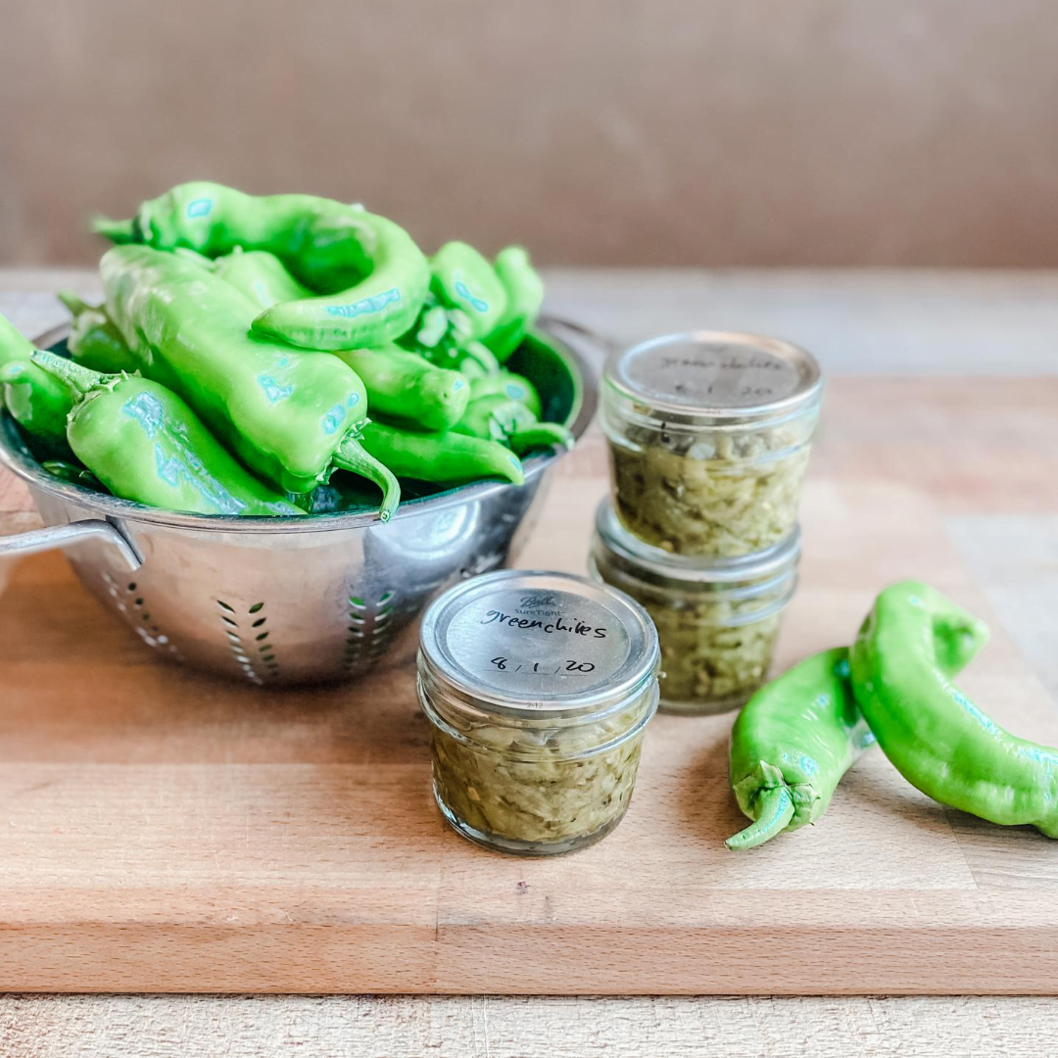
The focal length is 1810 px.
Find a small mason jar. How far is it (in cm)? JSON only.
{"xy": [537, 708], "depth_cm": 49.8}
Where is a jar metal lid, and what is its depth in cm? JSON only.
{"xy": [538, 644], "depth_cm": 52.8}
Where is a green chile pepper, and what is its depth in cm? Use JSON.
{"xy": [305, 255], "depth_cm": 60.8}
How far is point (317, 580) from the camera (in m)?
0.55
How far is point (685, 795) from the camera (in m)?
0.56
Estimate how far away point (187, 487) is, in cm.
53.2
